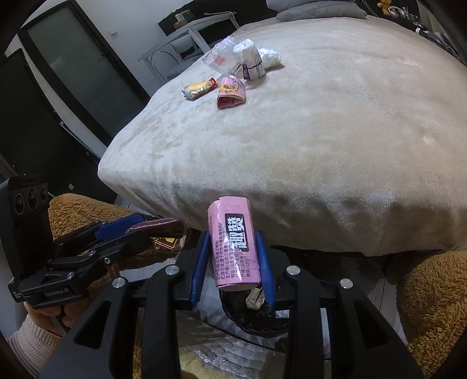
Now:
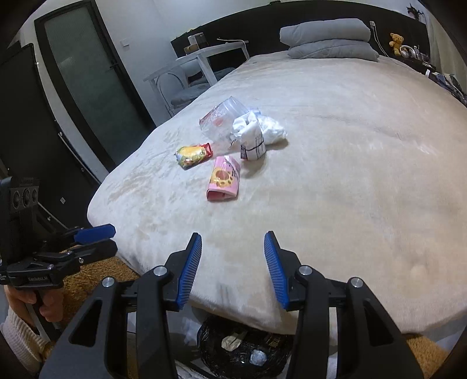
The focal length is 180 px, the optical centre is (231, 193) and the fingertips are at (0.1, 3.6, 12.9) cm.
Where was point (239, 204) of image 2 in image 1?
[247, 105]
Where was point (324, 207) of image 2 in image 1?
[324, 95]
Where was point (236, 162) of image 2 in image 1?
[240, 80]
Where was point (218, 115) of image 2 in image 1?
[218, 50]
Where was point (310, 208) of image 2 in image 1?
[312, 97]
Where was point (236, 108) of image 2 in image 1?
[234, 42]
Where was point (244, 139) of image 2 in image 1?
[245, 57]
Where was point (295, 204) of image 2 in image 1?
[298, 97]
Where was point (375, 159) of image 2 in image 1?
[363, 66]
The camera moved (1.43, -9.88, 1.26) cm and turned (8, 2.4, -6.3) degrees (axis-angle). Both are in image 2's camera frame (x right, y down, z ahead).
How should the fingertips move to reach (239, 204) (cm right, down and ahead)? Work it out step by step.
Match in image 1: (247, 105)
Lens distortion: too large to triangulate
Depth by eye ≈ 22.5 cm
Right of the camera = (x − centre x) × depth ÷ focal length = (239 − 231) × 22.5 ÷ 180 = 1.0 cm
Down from the camera = (y − centre y) × depth ÷ focal length = (204 − 193) × 22.5 ÷ 180 = 1.4 cm
From the fingertips = (right, down, depth) − fingertips = (1.0, 1.4, 22.5) − (0.1, 3.6, 12.9) = (0.9, -2.2, 9.6) cm
Is that point where the fingertips would close? no
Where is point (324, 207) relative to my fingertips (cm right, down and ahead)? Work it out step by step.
Match in image 1: (324, 95)
Lens distortion: too large to triangulate
Depth by eye ≈ 18.2 cm
Right of the camera ≈ 10.4 cm
Down from the camera ≈ 1.5 cm
From the fingertips = (right, down, depth) − fingertips = (10.4, 1.5, 18.2) − (0.1, 3.6, 12.9) = (10.3, -2.1, 5.3) cm
Is that point where the fingertips would close? no
